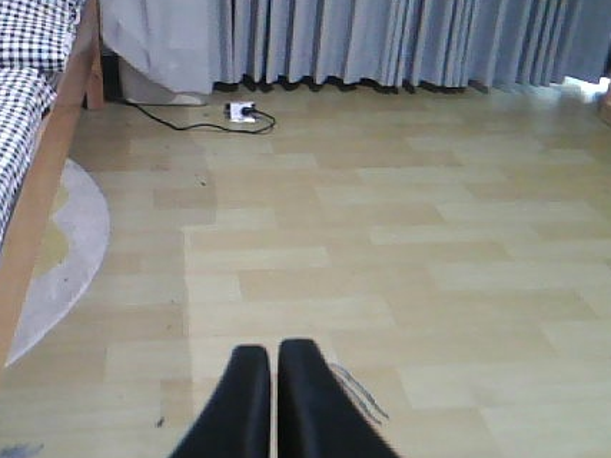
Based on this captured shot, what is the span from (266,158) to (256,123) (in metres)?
0.26

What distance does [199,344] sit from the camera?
4.762 ft

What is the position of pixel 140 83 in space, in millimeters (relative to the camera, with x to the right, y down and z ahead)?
(-590, -520, 2512)

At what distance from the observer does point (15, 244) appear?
117.2 centimetres

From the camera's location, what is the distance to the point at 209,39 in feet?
8.04

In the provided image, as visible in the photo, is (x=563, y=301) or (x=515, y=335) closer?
(x=515, y=335)

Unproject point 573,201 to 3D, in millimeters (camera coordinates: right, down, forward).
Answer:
(876, -92, 2391)

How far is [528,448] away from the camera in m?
1.29

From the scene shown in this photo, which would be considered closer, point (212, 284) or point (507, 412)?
point (507, 412)

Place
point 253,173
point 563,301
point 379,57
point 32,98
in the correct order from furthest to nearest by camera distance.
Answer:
point 379,57 > point 253,173 > point 563,301 > point 32,98

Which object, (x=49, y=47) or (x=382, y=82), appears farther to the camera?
(x=382, y=82)

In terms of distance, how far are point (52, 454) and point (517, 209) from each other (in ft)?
4.71

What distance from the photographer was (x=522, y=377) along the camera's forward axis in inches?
57.24

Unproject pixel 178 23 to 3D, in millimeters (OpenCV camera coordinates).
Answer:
(-428, -691, 2362)

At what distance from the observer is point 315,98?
273.5 centimetres

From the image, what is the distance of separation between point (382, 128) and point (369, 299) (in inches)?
40.90

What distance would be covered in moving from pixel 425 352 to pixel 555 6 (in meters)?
1.77

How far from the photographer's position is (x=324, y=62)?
2.73 meters

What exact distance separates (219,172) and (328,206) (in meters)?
0.37

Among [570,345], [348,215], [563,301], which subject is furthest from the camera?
[348,215]

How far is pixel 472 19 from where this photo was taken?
106.73 inches

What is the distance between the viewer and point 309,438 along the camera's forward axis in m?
0.09

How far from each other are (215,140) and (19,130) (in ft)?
3.91
